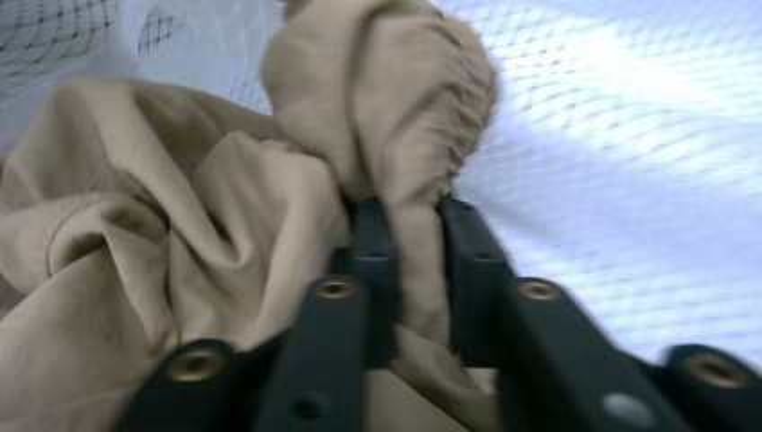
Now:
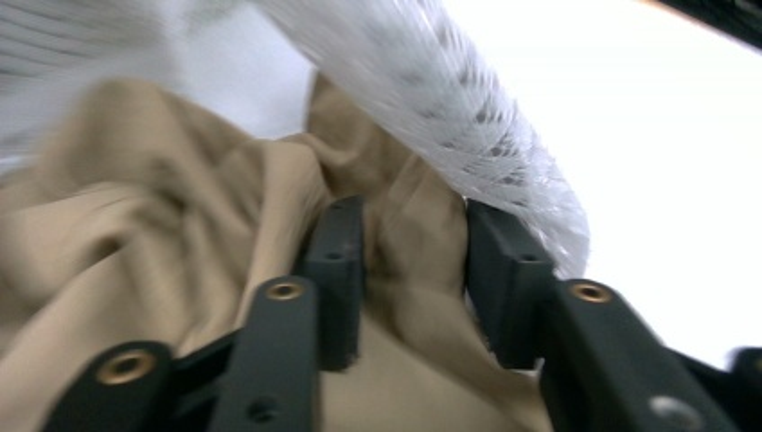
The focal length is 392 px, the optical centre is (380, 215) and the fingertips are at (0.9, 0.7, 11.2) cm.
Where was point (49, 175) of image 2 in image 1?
[20, 184]
